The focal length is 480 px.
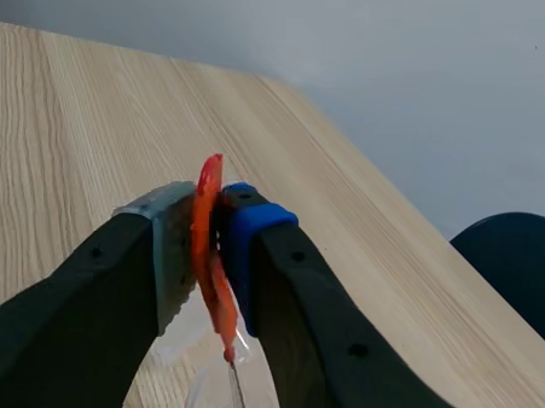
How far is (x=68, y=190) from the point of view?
0.359m

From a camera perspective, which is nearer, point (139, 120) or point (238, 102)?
point (139, 120)

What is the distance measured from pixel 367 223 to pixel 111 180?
0.268 m

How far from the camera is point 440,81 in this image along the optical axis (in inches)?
28.92

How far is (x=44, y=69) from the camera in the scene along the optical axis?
1.600 feet

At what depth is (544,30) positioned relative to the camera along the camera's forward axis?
0.678 metres

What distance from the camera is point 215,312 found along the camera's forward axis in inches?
4.71

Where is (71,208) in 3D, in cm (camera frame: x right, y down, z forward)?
(-14.9, 0.3, 34.5)

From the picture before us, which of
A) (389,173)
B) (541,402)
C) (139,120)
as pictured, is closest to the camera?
(541,402)

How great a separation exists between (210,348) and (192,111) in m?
0.328

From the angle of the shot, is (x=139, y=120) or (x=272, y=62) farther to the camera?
(x=272, y=62)

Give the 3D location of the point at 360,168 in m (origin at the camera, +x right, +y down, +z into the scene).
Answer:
(0.114, -0.046, 0.618)

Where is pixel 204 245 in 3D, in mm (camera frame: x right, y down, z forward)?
(-17, 10, 115)

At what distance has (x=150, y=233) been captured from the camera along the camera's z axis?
0.323ft

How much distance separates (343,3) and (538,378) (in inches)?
21.29

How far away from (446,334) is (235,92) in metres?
0.406

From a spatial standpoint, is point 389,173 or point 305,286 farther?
point 389,173

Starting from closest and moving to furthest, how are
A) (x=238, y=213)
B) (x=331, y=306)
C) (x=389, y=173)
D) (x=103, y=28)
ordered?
1. (x=331, y=306)
2. (x=238, y=213)
3. (x=103, y=28)
4. (x=389, y=173)

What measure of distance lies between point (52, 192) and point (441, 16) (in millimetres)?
594

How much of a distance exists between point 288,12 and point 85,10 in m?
0.326

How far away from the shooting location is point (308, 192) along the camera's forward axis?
512 millimetres

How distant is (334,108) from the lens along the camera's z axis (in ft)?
2.552

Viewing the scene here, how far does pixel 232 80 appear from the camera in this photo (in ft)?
2.237
